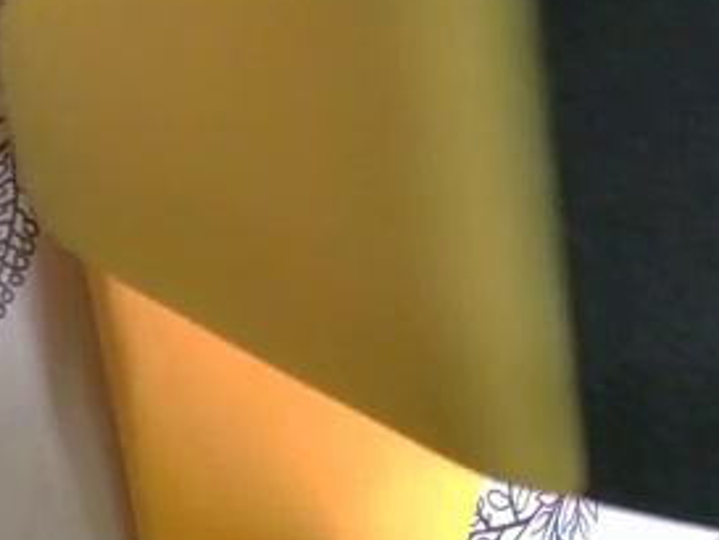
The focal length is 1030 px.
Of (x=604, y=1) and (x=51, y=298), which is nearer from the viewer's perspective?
(x=604, y=1)

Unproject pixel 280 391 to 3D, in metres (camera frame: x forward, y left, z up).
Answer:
(0.088, 0.007, -0.010)

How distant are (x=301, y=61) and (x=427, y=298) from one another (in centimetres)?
1.2

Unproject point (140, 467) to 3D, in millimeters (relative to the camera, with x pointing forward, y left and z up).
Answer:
(80, 17, -16)

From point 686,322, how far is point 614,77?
1.0 cm

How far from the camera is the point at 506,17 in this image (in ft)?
0.12

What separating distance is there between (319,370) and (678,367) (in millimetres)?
17

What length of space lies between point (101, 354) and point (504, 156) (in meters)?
0.05

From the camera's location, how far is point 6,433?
0.248 ft

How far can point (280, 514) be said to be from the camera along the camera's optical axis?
0.293ft

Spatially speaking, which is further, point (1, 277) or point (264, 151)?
point (1, 277)

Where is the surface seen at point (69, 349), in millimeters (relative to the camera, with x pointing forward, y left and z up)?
(79, 22, -6)

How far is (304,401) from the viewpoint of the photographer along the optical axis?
9.0 cm

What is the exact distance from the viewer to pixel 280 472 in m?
0.09

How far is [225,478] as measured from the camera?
0.279 feet

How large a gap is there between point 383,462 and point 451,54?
0.208 feet

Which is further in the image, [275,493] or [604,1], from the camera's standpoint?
[275,493]

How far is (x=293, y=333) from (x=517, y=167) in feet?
0.05

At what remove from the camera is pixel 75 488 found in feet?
0.26

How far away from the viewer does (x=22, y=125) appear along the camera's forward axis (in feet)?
0.21

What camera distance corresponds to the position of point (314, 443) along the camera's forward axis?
9.1cm
